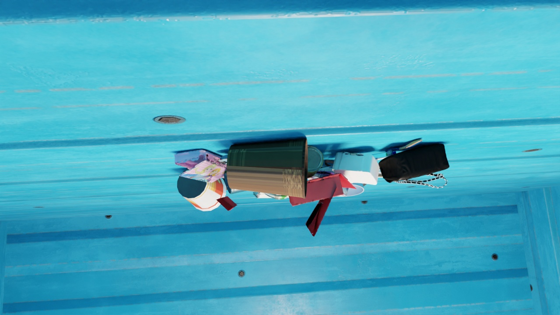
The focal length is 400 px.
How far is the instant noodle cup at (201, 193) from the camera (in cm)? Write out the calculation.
Edges: (177, 188), (226, 188)
True size across the view ≈ 14.9 cm
Apparent size = 226 − 177 = 49 px
Distance = focal length × true size ÷ apparent size = 400 × 14.9 ÷ 49 = 121.6 cm
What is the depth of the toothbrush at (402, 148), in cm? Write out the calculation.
Edges: (385, 153), (422, 139)
True size across the view ≈ 10.0 cm
Apparent size = √((422 − 385)² + (153 − 139)²) = 40 px
Distance = focal length × true size ÷ apparent size = 400 × 10.0 ÷ 40 = 100.0 cm
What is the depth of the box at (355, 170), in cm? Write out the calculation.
Edges: (332, 166), (379, 169)
True size across the view ≈ 12.5 cm
Apparent size = √((379 − 332)² + (169 − 166)²) = 47 px
Distance = focal length × true size ÷ apparent size = 400 × 12.5 ÷ 47 = 106.4 cm
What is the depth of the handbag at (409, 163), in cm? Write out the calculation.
Edges: (382, 177), (446, 154)
True size across the view ≈ 17.8 cm
Apparent size = √((446 − 382)² + (177 − 154)²) = 68 px
Distance = focal length × true size ÷ apparent size = 400 × 17.8 ÷ 68 = 104.7 cm
